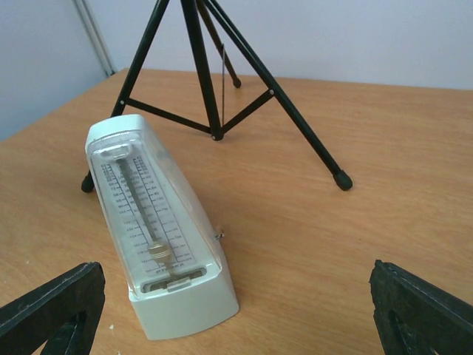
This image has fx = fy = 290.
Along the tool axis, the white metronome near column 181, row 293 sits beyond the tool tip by 4.1 inches.
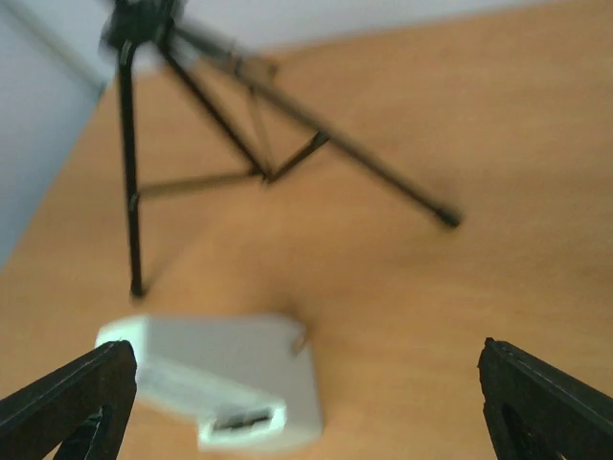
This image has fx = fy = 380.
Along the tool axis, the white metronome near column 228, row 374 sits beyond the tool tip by 4.4 inches.
